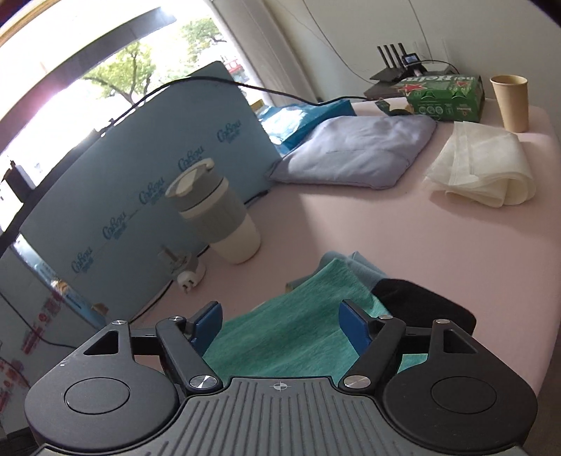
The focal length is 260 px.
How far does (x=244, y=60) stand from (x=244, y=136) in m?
1.43

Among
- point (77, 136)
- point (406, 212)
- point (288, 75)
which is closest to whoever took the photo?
point (406, 212)

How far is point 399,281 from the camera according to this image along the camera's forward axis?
0.20 meters

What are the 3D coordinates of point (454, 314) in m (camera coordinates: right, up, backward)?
(0.121, -0.051, -0.148)

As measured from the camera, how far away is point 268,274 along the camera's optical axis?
1.141 ft

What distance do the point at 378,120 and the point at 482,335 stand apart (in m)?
0.44

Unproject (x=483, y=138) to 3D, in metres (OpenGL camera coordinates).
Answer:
(0.290, 0.148, -0.269)

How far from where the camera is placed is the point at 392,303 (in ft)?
0.63

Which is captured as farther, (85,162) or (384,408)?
(85,162)

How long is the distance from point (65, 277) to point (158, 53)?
387.1 cm

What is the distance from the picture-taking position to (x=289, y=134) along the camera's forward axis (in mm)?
580

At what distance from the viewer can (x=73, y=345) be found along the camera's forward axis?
1.171ft

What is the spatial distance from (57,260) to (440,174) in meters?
0.59

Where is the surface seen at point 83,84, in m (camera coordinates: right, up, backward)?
(-2.687, 2.128, -2.277)

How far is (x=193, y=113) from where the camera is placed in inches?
15.64

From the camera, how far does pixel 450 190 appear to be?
10.39 inches

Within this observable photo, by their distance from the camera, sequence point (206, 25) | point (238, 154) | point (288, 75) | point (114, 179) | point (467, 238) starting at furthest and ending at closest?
point (206, 25) > point (288, 75) > point (238, 154) > point (114, 179) > point (467, 238)

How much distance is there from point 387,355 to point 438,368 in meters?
0.02

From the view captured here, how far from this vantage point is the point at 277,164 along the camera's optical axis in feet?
1.69

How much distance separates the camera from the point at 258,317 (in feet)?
0.72

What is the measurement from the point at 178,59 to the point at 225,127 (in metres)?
3.71

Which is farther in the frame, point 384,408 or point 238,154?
point 238,154

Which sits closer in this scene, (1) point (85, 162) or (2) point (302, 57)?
(1) point (85, 162)
